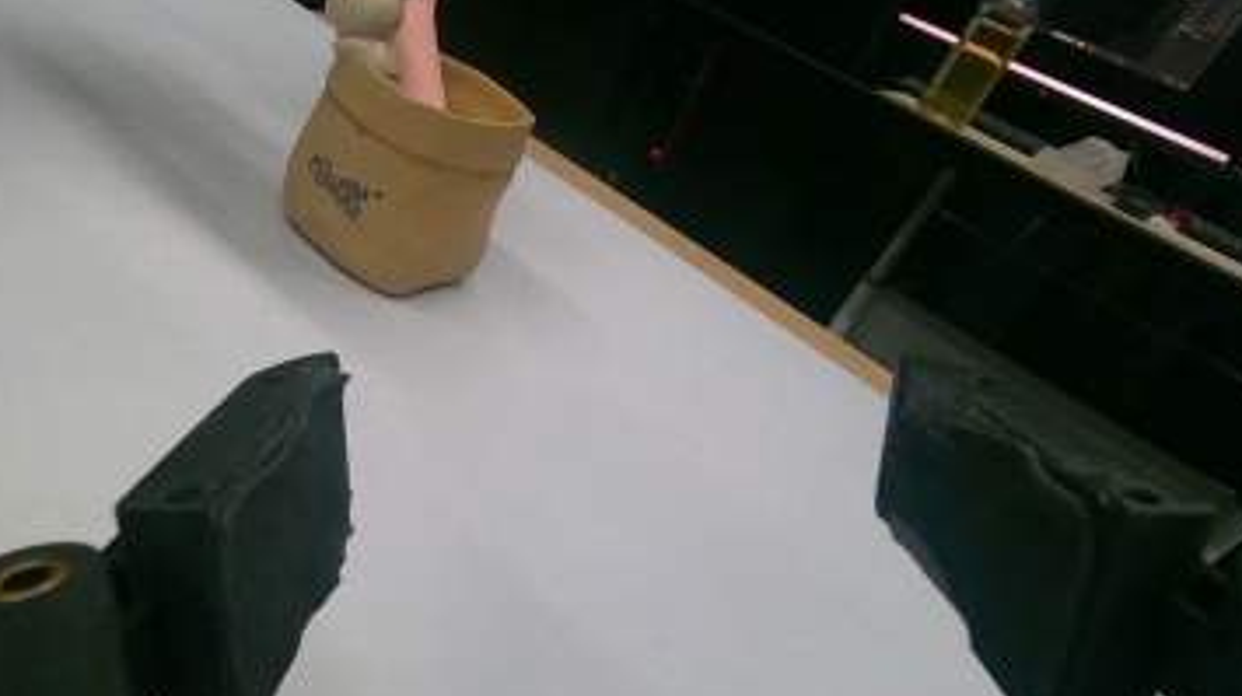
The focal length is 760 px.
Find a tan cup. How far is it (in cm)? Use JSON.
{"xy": [404, 166], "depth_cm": 26.7}
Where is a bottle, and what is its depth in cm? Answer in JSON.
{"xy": [1005, 19], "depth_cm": 107.3}
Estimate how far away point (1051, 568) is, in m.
0.068
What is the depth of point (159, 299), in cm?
24.3
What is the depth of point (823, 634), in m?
0.232
